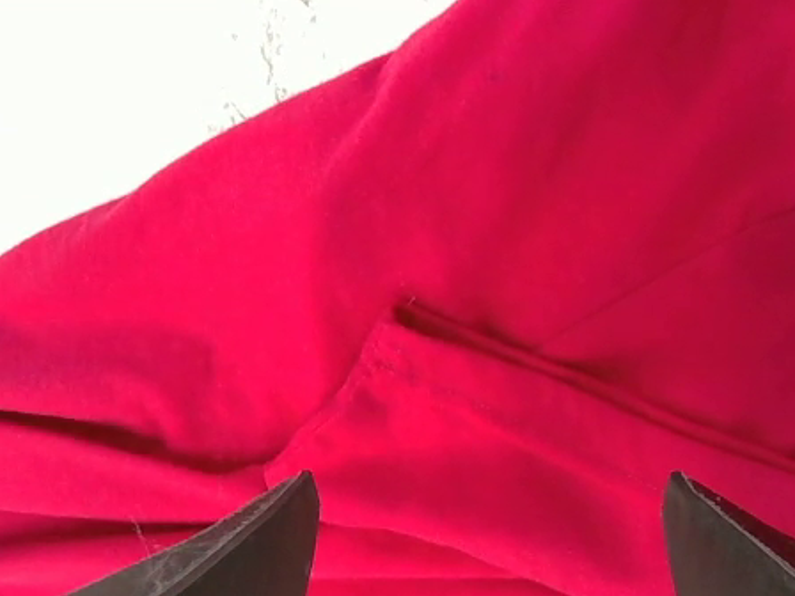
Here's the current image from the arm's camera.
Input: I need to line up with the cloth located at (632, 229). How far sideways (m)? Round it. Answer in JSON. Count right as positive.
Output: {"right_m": 0.04}
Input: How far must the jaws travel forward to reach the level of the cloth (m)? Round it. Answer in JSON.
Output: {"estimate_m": 0.07}
